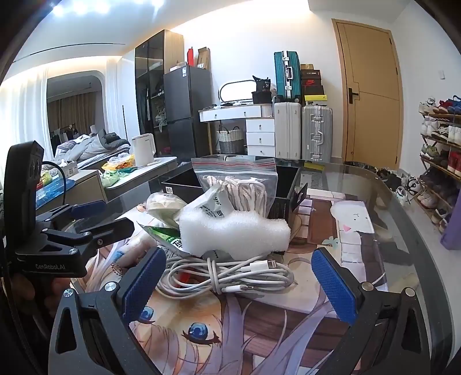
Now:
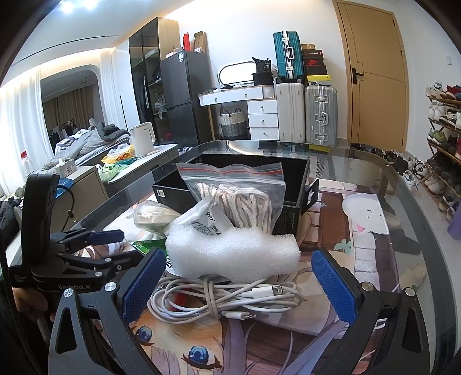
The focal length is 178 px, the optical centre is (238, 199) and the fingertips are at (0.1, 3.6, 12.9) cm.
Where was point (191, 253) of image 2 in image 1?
[200, 227]
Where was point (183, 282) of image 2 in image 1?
[187, 262]
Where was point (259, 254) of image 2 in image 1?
[256, 232]
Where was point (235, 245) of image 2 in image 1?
[236, 224]
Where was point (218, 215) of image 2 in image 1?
[224, 200]
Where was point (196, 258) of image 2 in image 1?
[203, 235]
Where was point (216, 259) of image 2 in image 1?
[220, 236]
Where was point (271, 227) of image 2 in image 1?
[266, 212]
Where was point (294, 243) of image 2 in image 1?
[284, 225]
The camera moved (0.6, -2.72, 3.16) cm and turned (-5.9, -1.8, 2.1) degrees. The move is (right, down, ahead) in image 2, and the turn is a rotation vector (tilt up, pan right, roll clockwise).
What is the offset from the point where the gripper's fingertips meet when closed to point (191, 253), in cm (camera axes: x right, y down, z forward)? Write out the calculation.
Match in image 1: (200, 227)
Lens distortion: small
Without the rotation = (200, 227) rotated by (5.9, 1.8, -2.1) degrees = (207, 210)
Shift in y = 210 - 253 = -43 px
Pixels from centre = 210 - 199 = 11 px
Depth = (focal length · move down - pixels from centre · move ahead) / shift = (178 · (-2.72) - 11 · 3.16) / (-43) = (-484.16 - 34.76) / (-43) = -518.92 / (-43) = 12.1 cm
Right of the camera ≈ -3.4 cm
Down from the camera ≈ 3.8 cm
Offset = (right, down, depth) - fingertips = (-3.4, 3.8, 12.1) - (0.1, 3.6, 12.9) = (-3.5, 0.2, -0.8) cm
Between the fingers? maybe
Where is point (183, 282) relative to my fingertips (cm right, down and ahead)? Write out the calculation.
Match in image 1: (187, 262)
Lens distortion: too large to triangulate
Depth by eye ≈ 14.1 cm
Right of the camera ≈ -5.0 cm
Down from the camera ≈ 7.4 cm
Offset = (right, down, depth) - fingertips = (-5.0, 7.4, 14.1) - (0.1, 3.6, 12.9) = (-5.1, 3.8, 1.2) cm
Between the fingers? no
